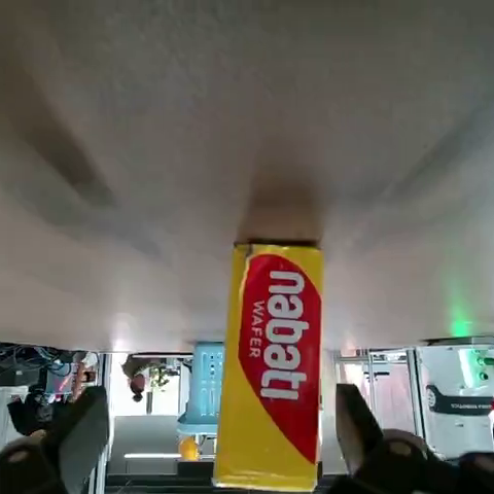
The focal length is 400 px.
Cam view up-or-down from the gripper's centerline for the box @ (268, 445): down
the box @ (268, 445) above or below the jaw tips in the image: below
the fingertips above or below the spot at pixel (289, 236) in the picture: below
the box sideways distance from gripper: right 1.6 cm
